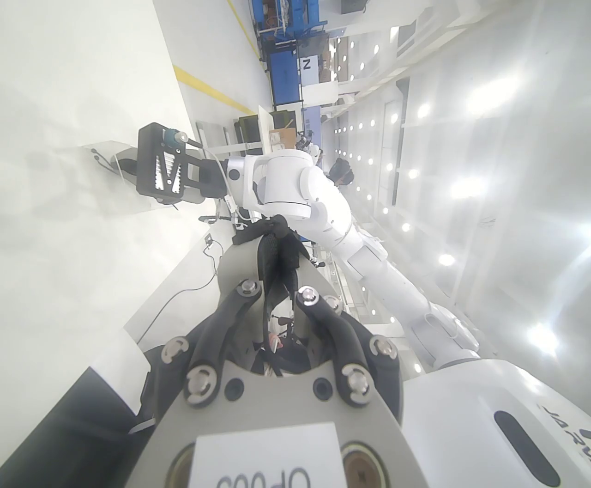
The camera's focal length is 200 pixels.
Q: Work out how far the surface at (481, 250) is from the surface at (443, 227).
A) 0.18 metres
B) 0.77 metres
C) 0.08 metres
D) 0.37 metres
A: B
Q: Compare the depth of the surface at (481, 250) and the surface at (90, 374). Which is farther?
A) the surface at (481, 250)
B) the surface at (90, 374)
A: A
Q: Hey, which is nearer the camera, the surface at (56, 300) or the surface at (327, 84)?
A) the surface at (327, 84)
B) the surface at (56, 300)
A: B
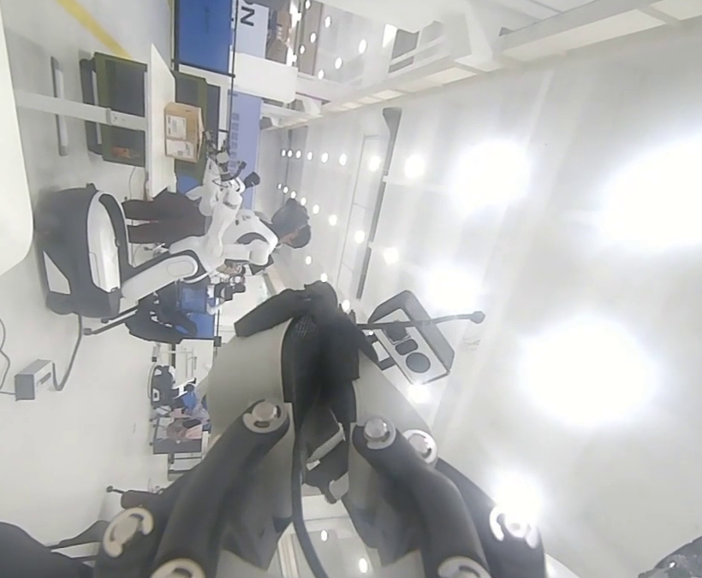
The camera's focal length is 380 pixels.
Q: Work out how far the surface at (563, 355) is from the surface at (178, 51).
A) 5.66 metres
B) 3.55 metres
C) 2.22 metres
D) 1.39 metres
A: A
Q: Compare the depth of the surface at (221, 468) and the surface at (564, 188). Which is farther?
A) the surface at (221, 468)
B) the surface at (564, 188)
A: B
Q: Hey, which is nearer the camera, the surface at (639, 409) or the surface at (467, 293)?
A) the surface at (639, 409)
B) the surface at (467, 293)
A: A
